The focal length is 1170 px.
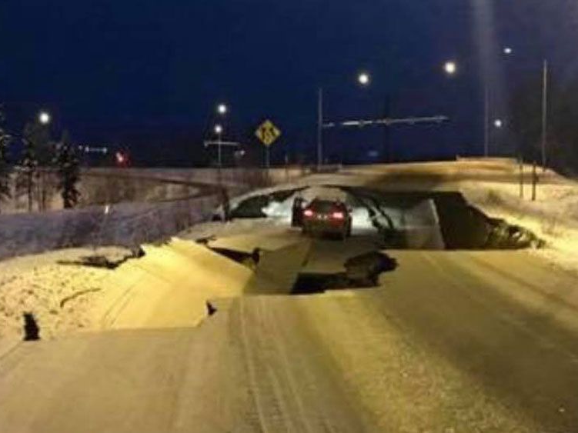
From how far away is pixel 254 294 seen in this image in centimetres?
2199

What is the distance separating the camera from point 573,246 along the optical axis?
96.5 feet

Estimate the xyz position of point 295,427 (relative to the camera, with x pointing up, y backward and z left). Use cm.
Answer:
(-183, -1013, -5)

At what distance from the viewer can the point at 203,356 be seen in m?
13.7

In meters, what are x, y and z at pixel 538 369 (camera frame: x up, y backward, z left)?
(-1.69, -12.95, -2.76)

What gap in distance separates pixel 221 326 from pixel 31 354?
11.4 feet

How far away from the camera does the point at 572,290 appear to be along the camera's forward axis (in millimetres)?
20799

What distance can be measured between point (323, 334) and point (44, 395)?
5.18 meters

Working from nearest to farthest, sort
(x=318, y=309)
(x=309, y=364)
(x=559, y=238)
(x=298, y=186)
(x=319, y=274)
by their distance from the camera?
(x=309, y=364) < (x=318, y=309) < (x=319, y=274) < (x=559, y=238) < (x=298, y=186)

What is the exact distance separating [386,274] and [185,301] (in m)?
4.73

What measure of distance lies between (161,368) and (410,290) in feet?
29.9

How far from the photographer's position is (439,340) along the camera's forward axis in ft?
49.9

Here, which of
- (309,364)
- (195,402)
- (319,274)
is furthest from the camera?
(319,274)

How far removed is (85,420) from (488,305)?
9808 mm

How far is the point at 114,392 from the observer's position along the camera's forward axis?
11.5 m

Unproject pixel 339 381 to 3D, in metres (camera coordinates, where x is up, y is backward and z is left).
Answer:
(-1.73, -12.26, -0.53)

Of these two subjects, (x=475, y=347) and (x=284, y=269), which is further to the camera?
(x=284, y=269)

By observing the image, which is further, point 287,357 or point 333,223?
point 333,223

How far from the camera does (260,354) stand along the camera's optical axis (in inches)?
550

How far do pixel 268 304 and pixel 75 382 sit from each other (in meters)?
7.34

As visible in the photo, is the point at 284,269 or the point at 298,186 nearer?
the point at 284,269

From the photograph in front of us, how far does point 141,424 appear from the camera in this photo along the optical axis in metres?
10.2

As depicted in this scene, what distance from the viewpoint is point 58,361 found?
43.2 ft
